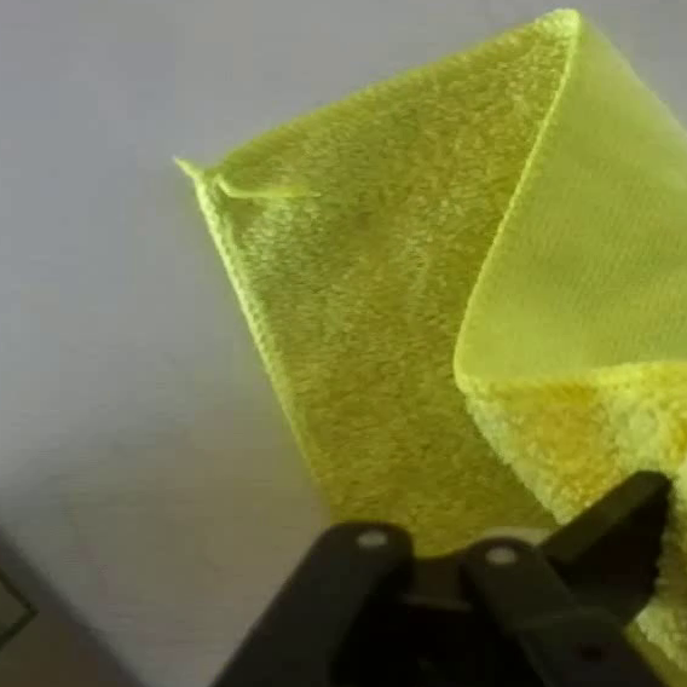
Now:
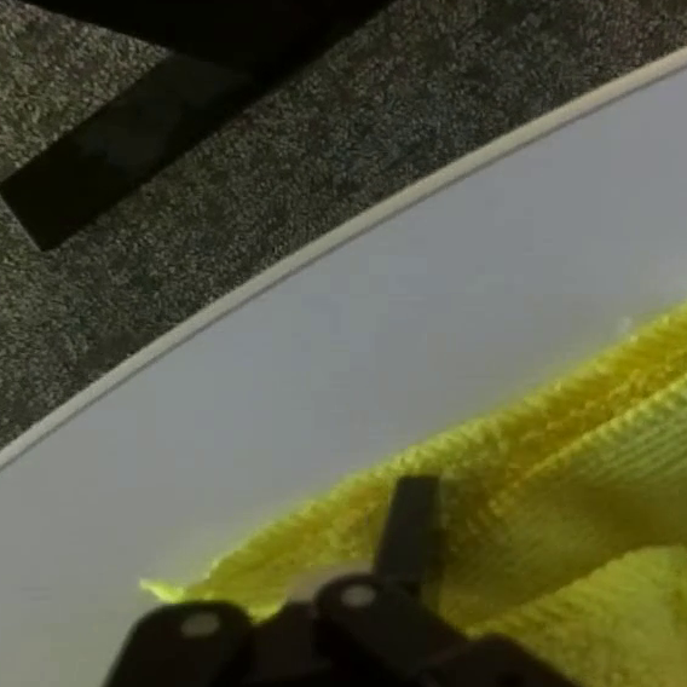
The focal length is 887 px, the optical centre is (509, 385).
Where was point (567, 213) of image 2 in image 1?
out of view
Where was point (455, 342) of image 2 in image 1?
out of view
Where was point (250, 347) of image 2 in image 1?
out of view
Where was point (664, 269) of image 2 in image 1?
out of view
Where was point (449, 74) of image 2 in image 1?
out of view
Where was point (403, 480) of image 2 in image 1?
on the gripper
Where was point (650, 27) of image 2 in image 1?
out of view
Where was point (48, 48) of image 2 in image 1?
out of view
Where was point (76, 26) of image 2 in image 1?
out of view
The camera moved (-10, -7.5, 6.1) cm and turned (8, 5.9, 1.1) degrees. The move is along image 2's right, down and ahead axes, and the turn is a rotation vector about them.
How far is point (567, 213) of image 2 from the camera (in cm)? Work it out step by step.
Same point in image 1: out of view, so can't triangulate
Depth ≈ 14.8 cm
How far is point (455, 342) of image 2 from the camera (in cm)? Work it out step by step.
Same point in image 1: out of view, so can't triangulate
Depth ≈ 15.5 cm
